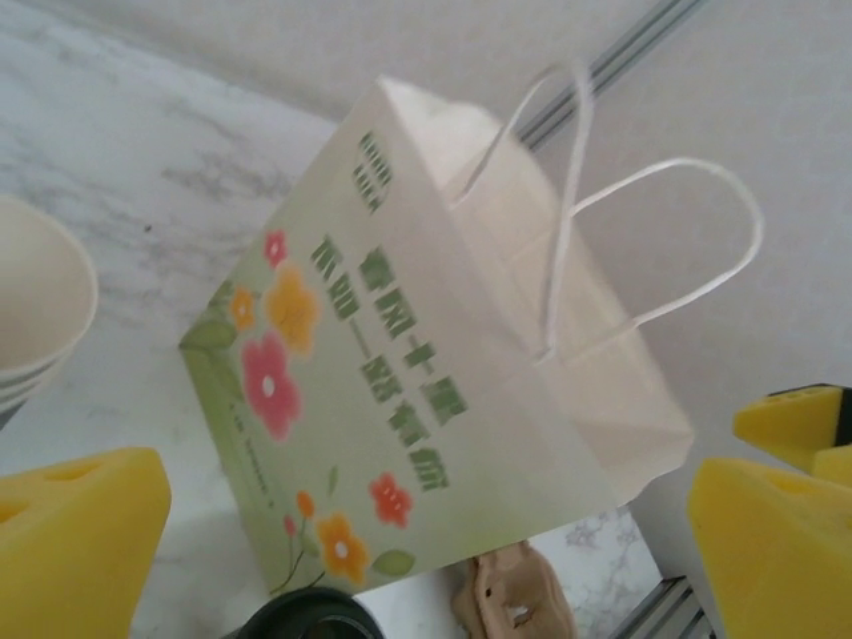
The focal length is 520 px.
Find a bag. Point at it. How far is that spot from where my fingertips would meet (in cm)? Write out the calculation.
Where the fingertips would meet: pixel (429, 479), depth: about 9.5 cm
Bag: pixel (397, 433), depth: about 25.8 cm
Ahead = object depth - fingertip depth = 25.8 - 9.5 = 16.3 cm
Right of the fingertips: about -1.4 cm
Down from the fingertips: about 2.8 cm
Total distance = sqrt(ahead^2 + right^2 + down^2) = sqrt(16.3^2 + (-1.4)^2 + 2.8^2) = 16.6 cm
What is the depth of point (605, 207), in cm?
84.0
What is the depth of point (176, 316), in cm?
40.5
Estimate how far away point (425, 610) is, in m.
0.419
